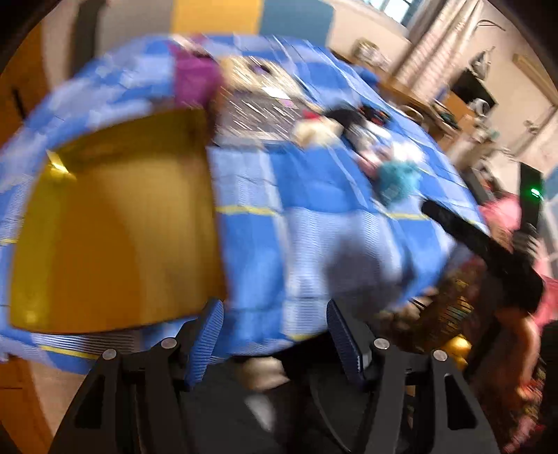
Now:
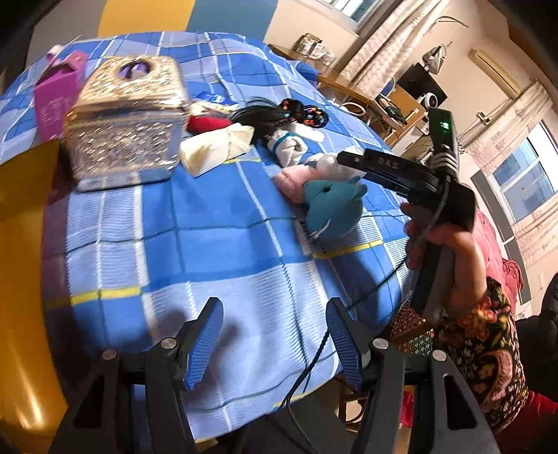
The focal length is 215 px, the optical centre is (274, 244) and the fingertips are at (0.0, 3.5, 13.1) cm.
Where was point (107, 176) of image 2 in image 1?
[242, 136]
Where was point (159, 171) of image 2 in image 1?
[276, 141]
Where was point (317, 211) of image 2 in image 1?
[387, 184]
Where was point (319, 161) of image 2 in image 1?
[387, 151]
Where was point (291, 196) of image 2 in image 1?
[368, 172]
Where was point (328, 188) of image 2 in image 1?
[395, 169]
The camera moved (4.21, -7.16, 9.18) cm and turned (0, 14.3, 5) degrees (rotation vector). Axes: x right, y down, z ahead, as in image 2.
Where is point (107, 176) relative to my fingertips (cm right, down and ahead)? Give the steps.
In image 1: (242, 136)
Lens distortion: too large to triangulate
Depth ≈ 15.6 cm
Right of the camera ≈ -16.3 cm
Down from the camera ≈ -6.6 cm
From the fingertips = (right, down, depth) - fingertips = (-16.3, -6.6, 15.6) - (0.0, 3.5, 13.1) = (-16.3, -10.1, 2.5) cm
Would the fingertips close on that exact spot? no
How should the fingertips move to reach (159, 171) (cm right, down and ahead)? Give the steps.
In image 1: (276, 141)
Lens distortion: too large to triangulate
Depth ≈ 19.0 cm
Right of the camera ≈ -11.8 cm
Down from the camera ≈ -7.5 cm
From the fingertips = (right, down, depth) - fingertips = (-11.8, -7.5, 19.0) - (0.0, 3.5, 13.1) = (-11.8, -11.0, 5.9) cm
Would the fingertips close on that exact spot? no
